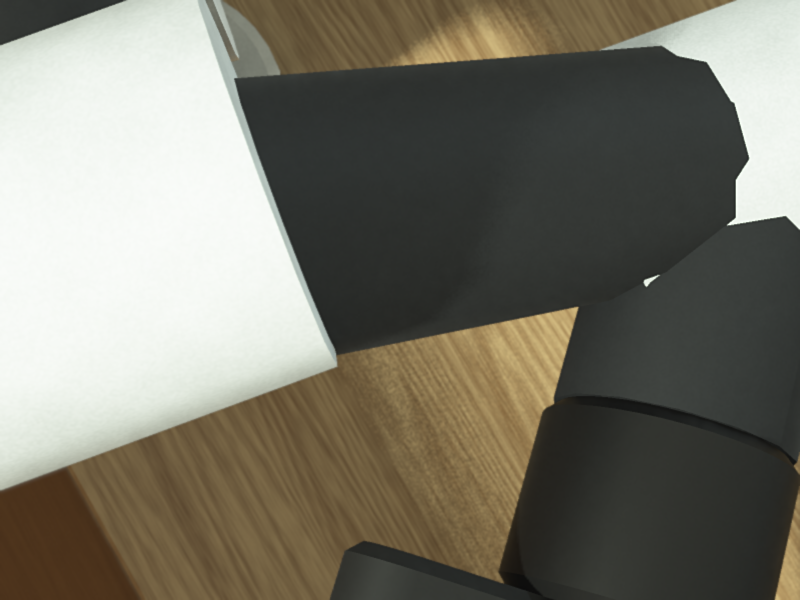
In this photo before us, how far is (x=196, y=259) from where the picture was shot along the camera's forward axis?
178 millimetres

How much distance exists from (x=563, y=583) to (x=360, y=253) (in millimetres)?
81

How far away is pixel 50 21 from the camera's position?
0.21 m

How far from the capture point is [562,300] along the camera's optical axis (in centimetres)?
24.7

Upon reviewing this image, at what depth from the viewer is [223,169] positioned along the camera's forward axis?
0.576ft

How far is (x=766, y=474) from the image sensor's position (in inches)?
9.54

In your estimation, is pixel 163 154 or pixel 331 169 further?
pixel 331 169

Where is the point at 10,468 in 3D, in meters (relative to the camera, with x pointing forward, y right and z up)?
(0.197, -0.064, -0.028)

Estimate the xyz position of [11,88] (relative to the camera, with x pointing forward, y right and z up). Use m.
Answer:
(0.183, -0.060, 0.032)

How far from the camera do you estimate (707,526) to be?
0.773 ft

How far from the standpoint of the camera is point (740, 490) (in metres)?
0.24

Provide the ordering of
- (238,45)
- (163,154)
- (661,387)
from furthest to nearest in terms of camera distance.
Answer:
(238,45) > (661,387) > (163,154)

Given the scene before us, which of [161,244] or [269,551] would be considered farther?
[269,551]

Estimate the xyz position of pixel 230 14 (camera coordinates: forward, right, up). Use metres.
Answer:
(0.419, -0.060, 0.101)

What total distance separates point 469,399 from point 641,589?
211mm

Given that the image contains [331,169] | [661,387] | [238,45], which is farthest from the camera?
[238,45]

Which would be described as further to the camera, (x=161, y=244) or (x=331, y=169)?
(x=331, y=169)

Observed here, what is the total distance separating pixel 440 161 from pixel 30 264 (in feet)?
0.25

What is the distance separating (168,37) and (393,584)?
0.375 feet

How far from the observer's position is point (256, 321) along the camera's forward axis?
0.18 metres

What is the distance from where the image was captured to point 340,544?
1.432 feet

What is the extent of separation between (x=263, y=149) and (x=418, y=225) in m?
0.03

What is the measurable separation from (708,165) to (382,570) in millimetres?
106
